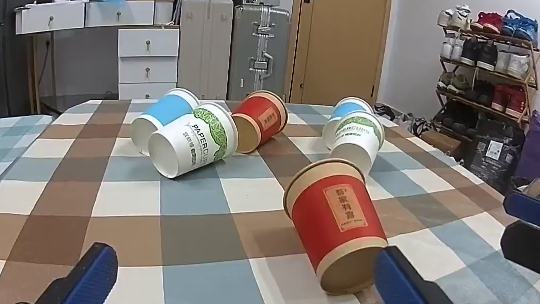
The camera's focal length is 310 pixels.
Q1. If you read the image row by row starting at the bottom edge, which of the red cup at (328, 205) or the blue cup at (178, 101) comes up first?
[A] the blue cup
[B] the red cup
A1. B

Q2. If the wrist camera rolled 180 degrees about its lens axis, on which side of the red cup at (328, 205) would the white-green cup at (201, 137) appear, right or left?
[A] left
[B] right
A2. B

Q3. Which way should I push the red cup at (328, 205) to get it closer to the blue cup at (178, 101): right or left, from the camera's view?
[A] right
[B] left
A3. B

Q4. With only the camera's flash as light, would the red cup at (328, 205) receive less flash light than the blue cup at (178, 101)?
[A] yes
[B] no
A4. B

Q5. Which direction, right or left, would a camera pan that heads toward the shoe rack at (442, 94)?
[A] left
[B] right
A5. B

